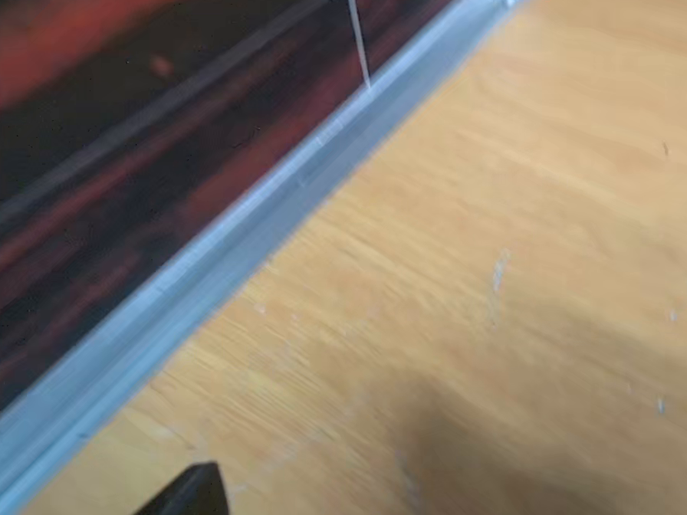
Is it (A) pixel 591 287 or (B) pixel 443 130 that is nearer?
(A) pixel 591 287

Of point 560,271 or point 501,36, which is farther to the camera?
point 501,36

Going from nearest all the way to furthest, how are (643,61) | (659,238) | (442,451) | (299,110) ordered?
(442,451), (659,238), (643,61), (299,110)

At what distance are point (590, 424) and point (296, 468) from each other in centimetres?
10.4

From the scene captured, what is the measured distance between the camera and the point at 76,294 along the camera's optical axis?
0.985 feet

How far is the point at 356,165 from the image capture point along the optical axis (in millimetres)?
283

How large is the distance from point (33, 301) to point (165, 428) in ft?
0.366

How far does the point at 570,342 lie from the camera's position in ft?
0.634

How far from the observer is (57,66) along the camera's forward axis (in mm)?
246

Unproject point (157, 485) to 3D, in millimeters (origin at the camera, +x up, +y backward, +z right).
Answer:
(-72, -206, -60)

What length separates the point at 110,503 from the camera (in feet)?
0.680

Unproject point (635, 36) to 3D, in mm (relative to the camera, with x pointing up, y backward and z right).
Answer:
(136, -296, 191)

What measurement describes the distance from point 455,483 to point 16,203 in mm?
216

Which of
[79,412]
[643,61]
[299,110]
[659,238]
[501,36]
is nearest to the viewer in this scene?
[659,238]

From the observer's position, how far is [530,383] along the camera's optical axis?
7.44 inches

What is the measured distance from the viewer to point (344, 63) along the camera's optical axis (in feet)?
1.229

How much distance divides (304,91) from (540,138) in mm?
168

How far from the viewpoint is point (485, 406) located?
0.620ft

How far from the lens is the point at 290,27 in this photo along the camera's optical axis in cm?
32.7

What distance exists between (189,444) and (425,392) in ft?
0.286

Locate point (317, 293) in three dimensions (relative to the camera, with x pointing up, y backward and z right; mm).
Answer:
(-14, -237, -9)

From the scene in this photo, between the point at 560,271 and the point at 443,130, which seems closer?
the point at 560,271

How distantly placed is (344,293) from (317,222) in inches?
1.69
